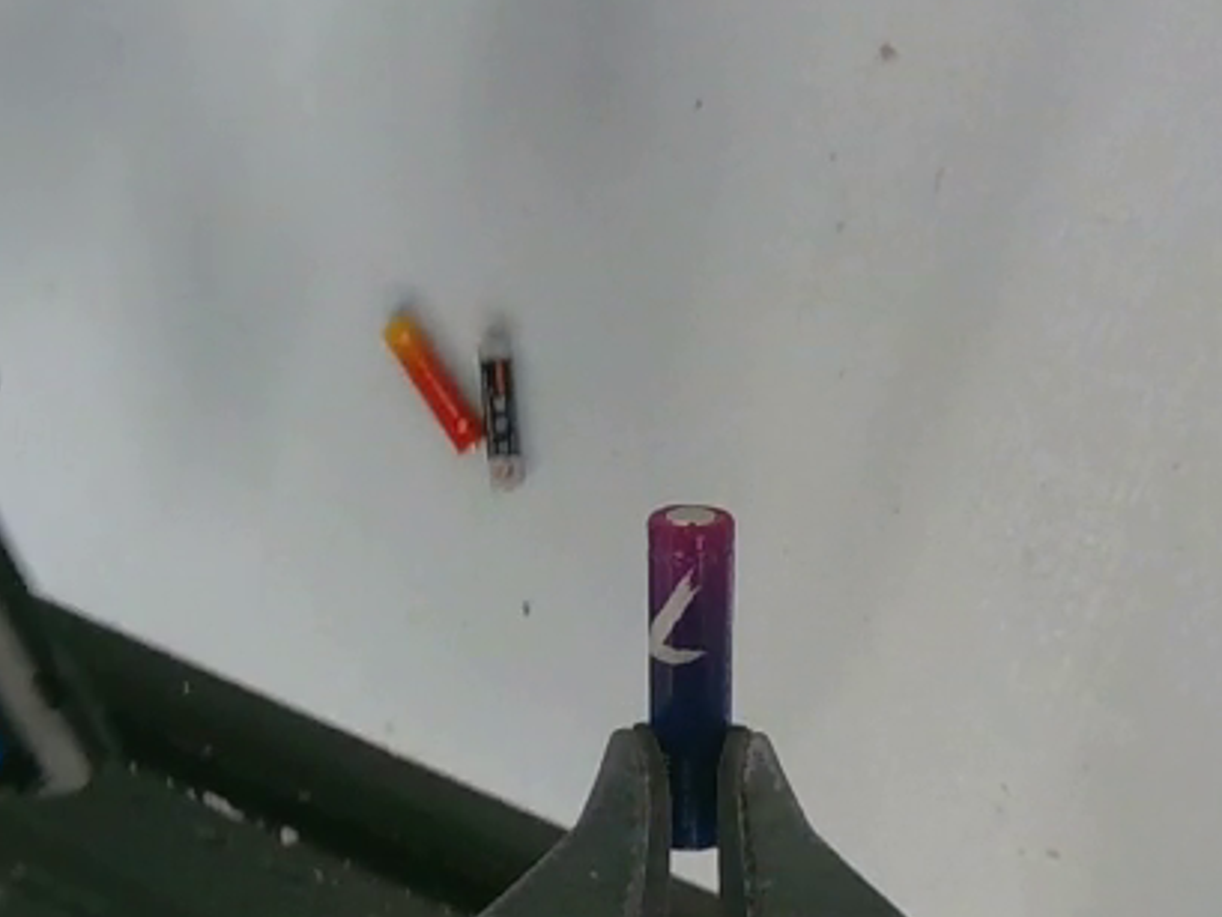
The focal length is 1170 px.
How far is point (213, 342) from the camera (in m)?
0.360
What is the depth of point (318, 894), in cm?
38.9
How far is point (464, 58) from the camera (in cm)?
33.3
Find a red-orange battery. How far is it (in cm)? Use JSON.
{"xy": [407, 339], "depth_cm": 34.3}
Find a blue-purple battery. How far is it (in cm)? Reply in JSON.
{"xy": [691, 536], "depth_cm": 13.1}
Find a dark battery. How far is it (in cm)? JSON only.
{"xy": [494, 362], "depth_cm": 34.1}
